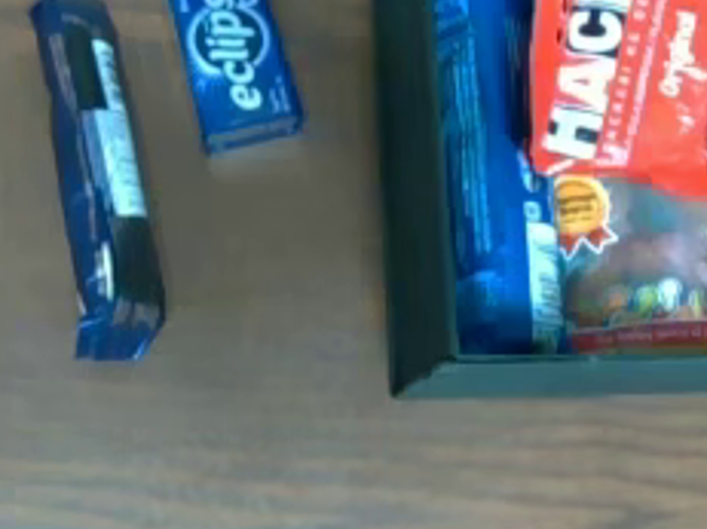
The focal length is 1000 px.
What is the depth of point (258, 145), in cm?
39.2
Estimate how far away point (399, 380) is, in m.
0.356
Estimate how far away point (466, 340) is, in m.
0.335
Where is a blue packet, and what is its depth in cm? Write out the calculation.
Location: (237, 77)
Endpoints: (184, 56), (276, 33)
Apparent size = √((276 - 184)² + (56 - 33)²) = 95 px
Actual size ≈ 3.6 cm
Depth = focal length · actual size / apparent size = 1000 · 3.6 / 95 = 37.9 cm
